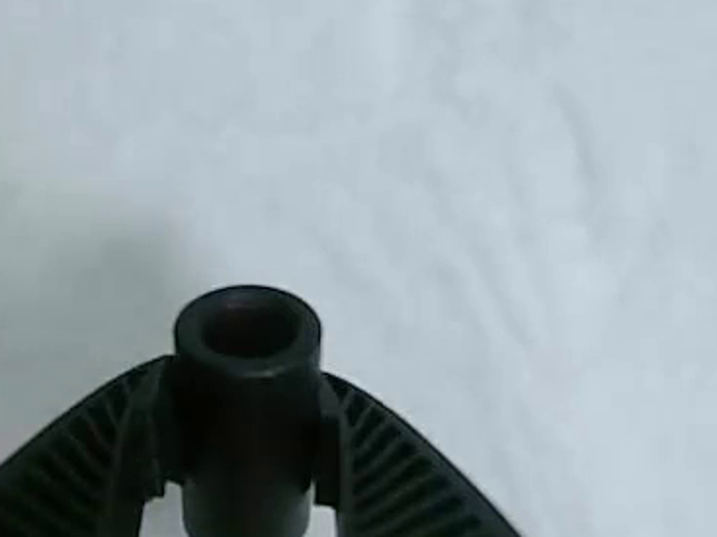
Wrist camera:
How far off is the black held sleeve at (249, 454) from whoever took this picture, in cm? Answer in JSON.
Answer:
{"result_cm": 12.0}
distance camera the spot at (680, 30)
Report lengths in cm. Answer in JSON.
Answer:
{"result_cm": 14.5}
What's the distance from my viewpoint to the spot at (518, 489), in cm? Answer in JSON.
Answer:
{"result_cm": 15.0}
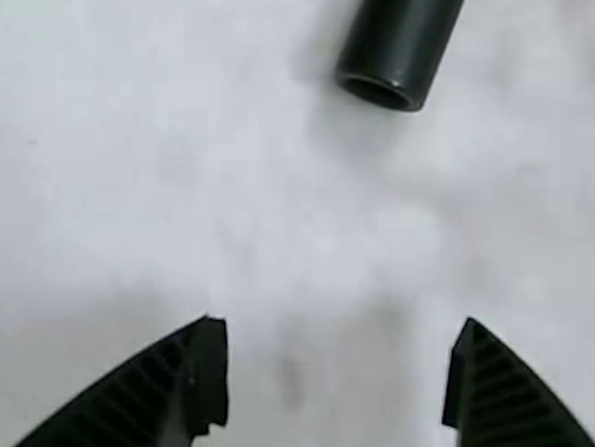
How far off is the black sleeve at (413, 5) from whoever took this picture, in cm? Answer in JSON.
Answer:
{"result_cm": 13.1}
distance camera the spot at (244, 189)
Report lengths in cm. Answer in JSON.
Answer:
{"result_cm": 14.8}
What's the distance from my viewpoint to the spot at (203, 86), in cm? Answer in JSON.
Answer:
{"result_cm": 15.2}
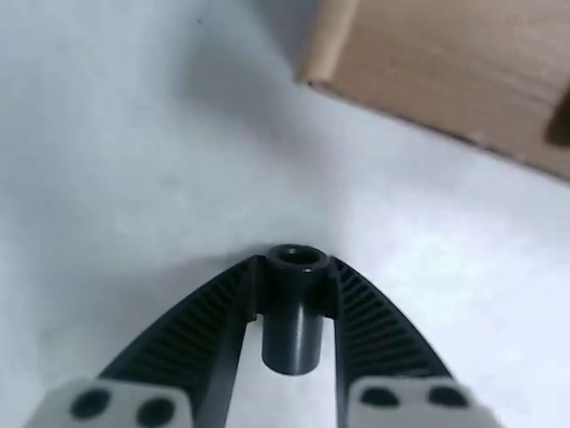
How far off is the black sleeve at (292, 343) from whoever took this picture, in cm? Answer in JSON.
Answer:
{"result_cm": 13.0}
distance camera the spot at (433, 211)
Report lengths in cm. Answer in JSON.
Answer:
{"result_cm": 13.8}
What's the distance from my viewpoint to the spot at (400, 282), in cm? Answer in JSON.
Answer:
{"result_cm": 14.7}
